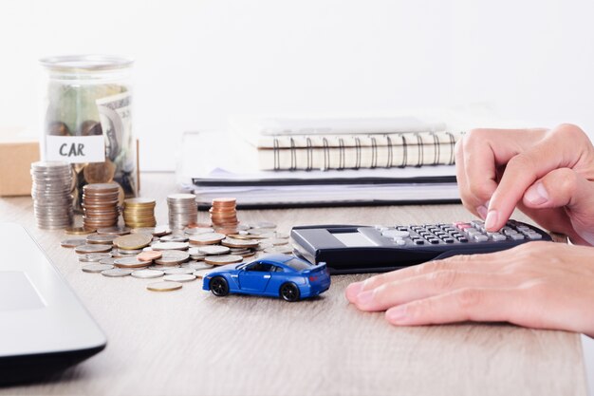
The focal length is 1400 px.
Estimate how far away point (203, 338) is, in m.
0.745
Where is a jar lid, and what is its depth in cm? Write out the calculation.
Pixel: (84, 63)
Opposite edges: (39, 62), (133, 62)
Span in pixels = 133 - 39 = 94 px
Physical span ≈ 6.9 cm
Depth = focal length * physical span / span in pixels = 1400 * 6.9 / 94 = 102.8 cm
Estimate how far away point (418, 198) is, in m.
1.085
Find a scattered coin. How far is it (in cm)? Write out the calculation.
Pixel: (223, 259)
Opposite edges: (204, 260), (242, 258)
Span in pixels = sqrt((242 - 204)^2 + (260 - 258)^2) = 38 px
Physical span ≈ 2.4 cm
Depth = focal length * physical span / span in pixels = 1400 * 2.4 / 38 = 88.4 cm
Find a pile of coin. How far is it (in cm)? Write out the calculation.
Pixel: (174, 251)
Opposite edges: (62, 245), (289, 245)
Span in pixels = 289 - 62 = 227 px
Physical span ≈ 14.6 cm
Depth = focal length * physical span / span in pixels = 1400 * 14.6 / 227 = 90.0 cm
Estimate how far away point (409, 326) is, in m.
0.757
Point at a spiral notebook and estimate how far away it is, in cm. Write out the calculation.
Pixel: (356, 150)
Opposite edges: (259, 154), (453, 148)
Span in pixels = sqrt((453 - 259)^2 + (154 - 148)^2) = 194 px
Physical span ≈ 15.1 cm
Depth = focal length * physical span / span in pixels = 1400 * 15.1 / 194 = 109.0 cm
